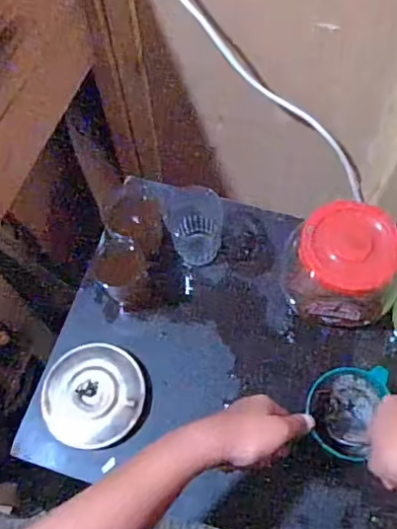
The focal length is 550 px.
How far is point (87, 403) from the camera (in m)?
0.644
